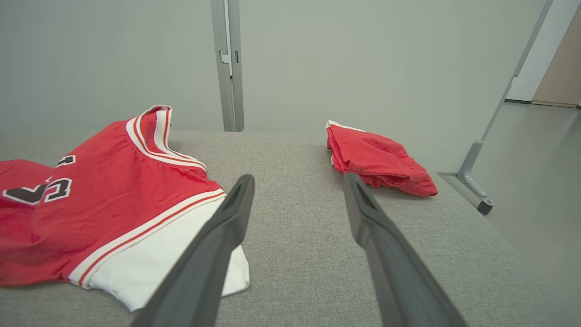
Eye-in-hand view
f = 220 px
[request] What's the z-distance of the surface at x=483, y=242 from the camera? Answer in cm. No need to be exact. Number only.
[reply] 27
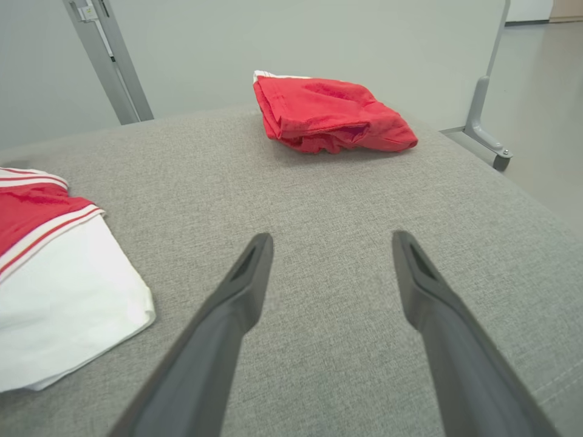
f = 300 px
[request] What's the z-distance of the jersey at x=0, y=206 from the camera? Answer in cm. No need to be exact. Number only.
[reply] 24
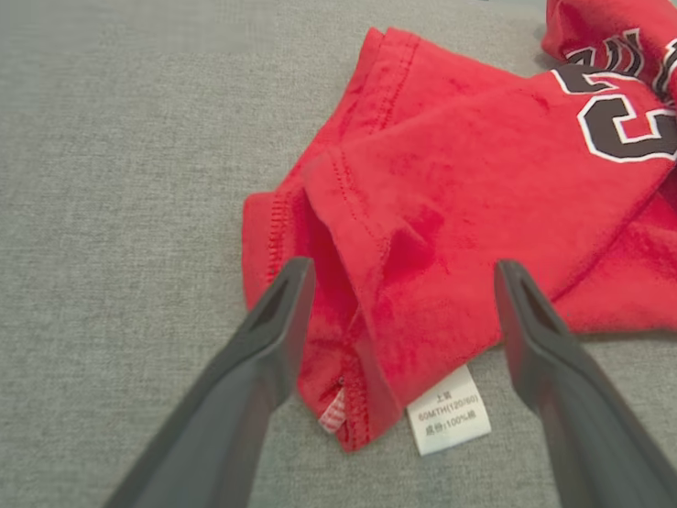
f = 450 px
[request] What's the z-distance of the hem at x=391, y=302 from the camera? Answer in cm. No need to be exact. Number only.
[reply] 15
